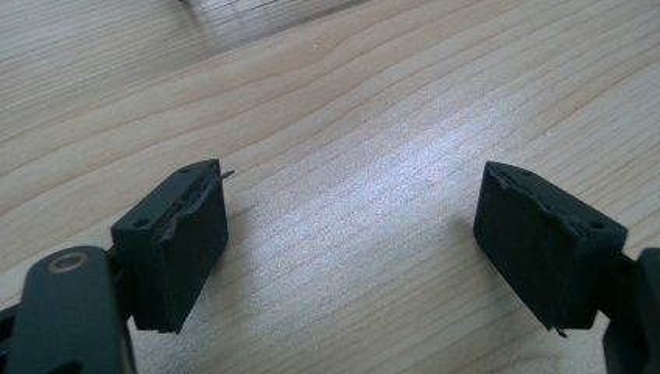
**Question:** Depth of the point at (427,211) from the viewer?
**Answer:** 107 millimetres

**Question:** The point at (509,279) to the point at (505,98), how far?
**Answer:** 75 millimetres

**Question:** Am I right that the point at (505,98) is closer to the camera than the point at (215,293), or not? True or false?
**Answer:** false

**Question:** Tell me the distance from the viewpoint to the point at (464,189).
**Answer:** 110 millimetres

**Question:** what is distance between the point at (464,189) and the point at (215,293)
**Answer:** 83 millimetres

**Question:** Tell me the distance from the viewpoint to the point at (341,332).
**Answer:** 91 millimetres

